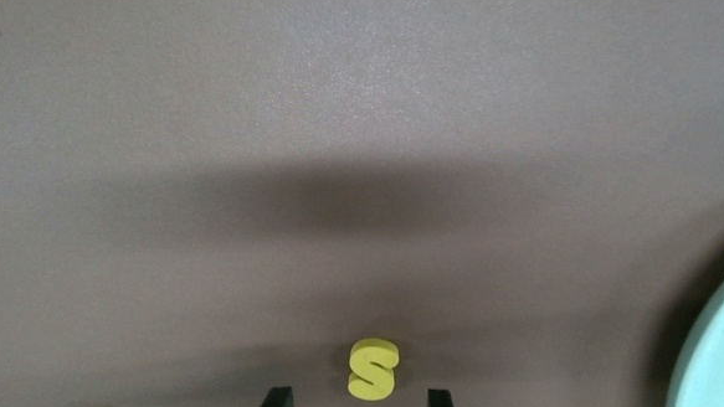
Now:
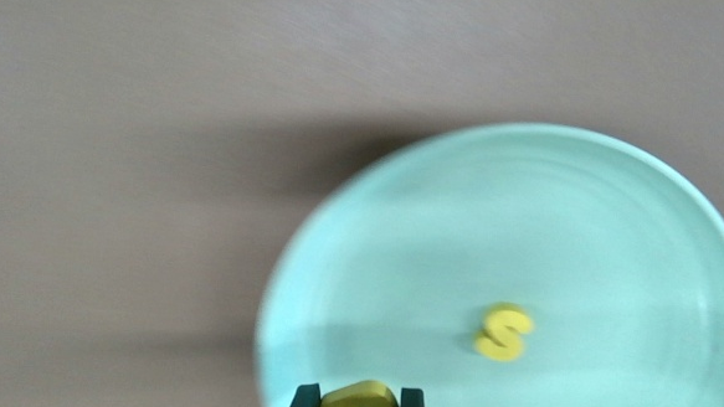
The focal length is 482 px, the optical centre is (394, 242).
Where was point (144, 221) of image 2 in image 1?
[520, 284]
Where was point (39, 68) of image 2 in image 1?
[435, 139]
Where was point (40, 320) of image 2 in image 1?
[396, 395]
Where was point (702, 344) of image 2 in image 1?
out of view
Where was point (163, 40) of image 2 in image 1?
[562, 104]
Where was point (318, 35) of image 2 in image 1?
[713, 90]
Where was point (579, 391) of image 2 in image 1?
out of view
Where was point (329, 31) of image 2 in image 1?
out of view
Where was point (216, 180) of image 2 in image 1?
[599, 237]
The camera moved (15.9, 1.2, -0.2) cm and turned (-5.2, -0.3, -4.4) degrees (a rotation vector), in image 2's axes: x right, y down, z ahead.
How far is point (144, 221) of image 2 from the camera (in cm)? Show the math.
In image 1: (520, 284)
Lens distortion: small
Without the rotation = (520, 284) rotated by (5.2, 0.3, 4.4) degrees = (520, 250)
Parallax in x = 520 - 144 = 376 px
Pixels from centre = 520 - 394 = 126 px
Depth = (focal length * move right - pixels from centre * move ahead) / parallax = (482 * 15.9 - 126 * (-0.2)) / 376 = (7663.8 - (-25.2)) / 376 = 7689 / 376 = 20.4 cm
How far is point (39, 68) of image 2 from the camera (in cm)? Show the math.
In image 1: (435, 139)
Lens distortion: small
Without the rotation = (435, 139) rotated by (5.2, 0.3, 4.4) degrees = (448, 96)
Parallax in x = 448 - 39 = 409 px
Pixels from centre = 448 - 394 = 54 px
Depth = (focal length * move right - pixels from centre * move ahead) / parallax = (482 * 15.9 - 54 * (-0.2)) / 409 = (7663.8 - (-10.8)) / 409 = 7674.6 / 409 = 18.8 cm
